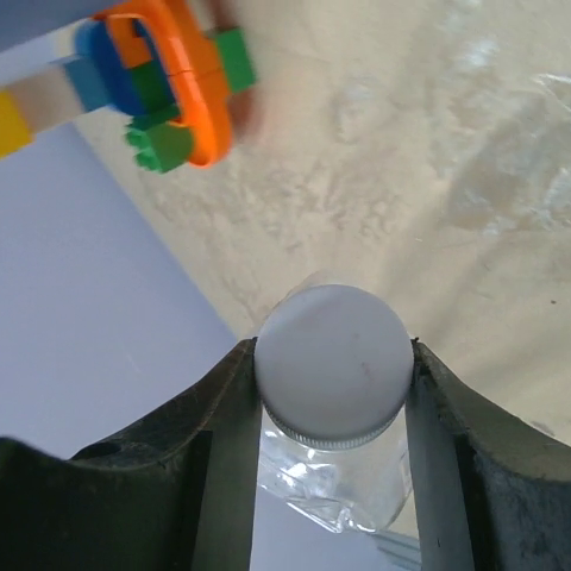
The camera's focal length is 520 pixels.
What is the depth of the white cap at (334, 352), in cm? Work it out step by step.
True span ≈ 4.1 cm
Edge pixels: (334, 284), (334, 447)
Apparent span = 447 - 284 = 163 px
Depth = focal length · true span / apparent span = 520 · 4.1 / 163 = 13.1 cm
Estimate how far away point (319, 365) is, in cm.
12.8
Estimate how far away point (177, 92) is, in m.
0.308
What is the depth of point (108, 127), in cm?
59.0
